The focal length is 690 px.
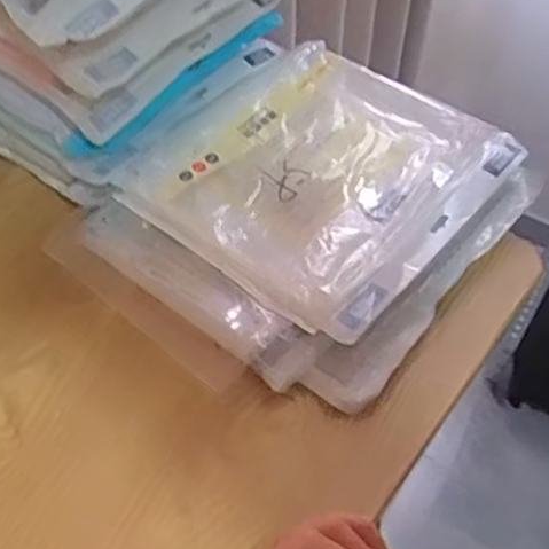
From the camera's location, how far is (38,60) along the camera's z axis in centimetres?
56.1

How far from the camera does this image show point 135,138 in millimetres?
623

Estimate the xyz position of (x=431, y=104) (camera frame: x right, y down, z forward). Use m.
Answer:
(0.157, -0.169, 0.695)

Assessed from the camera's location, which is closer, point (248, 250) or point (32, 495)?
point (32, 495)

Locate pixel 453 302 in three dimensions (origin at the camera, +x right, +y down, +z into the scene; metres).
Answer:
(0.152, 0.024, 0.587)

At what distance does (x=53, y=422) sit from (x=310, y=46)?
462mm

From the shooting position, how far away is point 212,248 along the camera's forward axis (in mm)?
574

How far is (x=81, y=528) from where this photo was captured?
45.3 centimetres

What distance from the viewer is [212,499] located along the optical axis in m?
0.464

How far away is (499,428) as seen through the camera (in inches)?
52.41

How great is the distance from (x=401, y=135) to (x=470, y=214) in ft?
0.387

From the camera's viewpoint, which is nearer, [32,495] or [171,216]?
[32,495]

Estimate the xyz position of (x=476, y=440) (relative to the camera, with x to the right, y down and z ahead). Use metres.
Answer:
(0.391, 0.322, 1.330)

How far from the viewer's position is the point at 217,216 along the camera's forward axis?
1.966ft

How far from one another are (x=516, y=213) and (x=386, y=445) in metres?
0.271

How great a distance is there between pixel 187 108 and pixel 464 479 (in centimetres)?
96.4

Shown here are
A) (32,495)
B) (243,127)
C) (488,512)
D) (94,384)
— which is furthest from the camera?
(488,512)

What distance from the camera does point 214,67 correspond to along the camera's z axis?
680mm

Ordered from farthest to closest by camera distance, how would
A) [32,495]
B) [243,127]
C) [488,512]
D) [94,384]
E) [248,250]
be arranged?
[488,512] → [243,127] → [248,250] → [94,384] → [32,495]

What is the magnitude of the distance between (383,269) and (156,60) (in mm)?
268

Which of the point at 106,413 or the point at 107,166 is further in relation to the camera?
the point at 107,166

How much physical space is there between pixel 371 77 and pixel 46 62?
1.070 ft

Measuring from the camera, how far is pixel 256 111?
677mm
